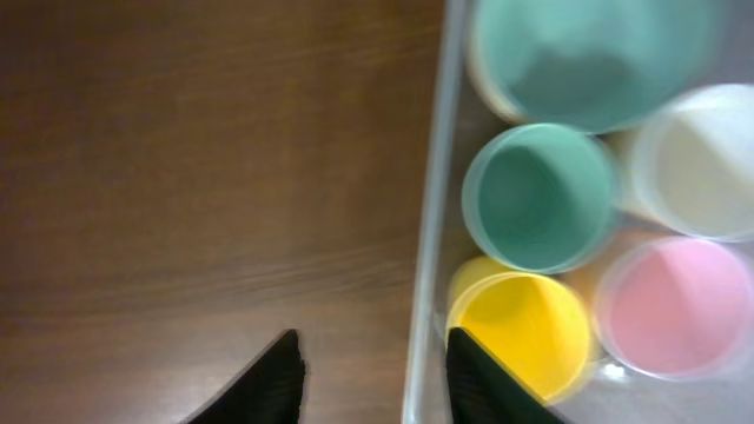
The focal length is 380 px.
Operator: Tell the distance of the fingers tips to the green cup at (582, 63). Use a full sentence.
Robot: From the fingertips, the distance to the green cup at (582, 63) comes to 26.3 cm.
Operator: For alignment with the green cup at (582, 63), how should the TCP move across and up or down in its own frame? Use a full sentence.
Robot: The in-plane displacement from the gripper axis to the green cup at (582, 63) amounts to 14.3 cm right and 5.0 cm up.
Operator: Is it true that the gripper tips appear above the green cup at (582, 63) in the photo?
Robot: No.
